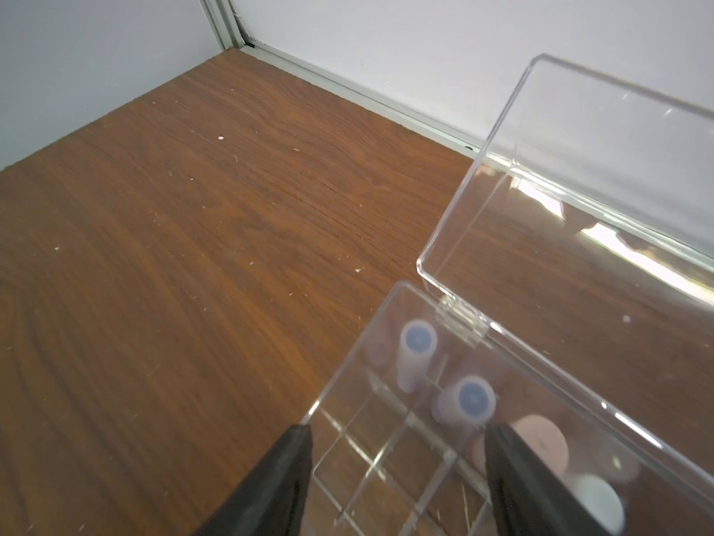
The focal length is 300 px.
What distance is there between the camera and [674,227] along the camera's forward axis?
24.3cm

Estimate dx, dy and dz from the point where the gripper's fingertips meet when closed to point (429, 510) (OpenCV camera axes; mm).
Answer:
(33, 81, 76)

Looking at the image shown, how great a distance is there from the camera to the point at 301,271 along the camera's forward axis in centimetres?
27.1

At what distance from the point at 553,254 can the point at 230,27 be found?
0.548 m

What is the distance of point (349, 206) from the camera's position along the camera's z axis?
0.309m

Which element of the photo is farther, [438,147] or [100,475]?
[438,147]

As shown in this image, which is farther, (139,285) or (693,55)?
(139,285)

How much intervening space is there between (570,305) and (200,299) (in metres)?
0.306

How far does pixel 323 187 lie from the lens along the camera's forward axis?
1.070 feet

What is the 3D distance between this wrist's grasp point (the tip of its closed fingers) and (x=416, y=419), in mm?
116

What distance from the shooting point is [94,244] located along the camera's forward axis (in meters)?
0.308

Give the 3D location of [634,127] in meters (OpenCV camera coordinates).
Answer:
(0.225, -0.106, 0.222)

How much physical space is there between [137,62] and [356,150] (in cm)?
33.4

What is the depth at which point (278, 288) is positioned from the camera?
264 millimetres

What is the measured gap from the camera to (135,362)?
24.2 cm

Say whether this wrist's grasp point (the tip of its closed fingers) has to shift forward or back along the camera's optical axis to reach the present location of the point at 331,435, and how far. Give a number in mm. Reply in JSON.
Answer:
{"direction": "forward", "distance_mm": 105}

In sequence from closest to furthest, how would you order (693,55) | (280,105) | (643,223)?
(693,55) < (643,223) < (280,105)

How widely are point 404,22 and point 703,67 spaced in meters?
0.245

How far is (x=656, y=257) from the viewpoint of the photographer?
23.7 centimetres

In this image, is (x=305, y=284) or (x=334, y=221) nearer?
(x=305, y=284)

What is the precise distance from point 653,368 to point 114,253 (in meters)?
0.455

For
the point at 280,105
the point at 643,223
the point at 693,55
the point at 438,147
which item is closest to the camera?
the point at 693,55

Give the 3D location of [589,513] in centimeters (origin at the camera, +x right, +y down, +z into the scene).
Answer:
(4.9, 4.9, 5.9)

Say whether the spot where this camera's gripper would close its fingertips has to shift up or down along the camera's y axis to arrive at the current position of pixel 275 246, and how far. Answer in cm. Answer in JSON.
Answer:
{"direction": "up", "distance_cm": 6.9}

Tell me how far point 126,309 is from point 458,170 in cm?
33.7

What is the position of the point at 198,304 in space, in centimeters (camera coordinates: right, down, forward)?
(-13.0, 2.8, 26.3)

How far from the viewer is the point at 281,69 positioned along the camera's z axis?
46.2 centimetres
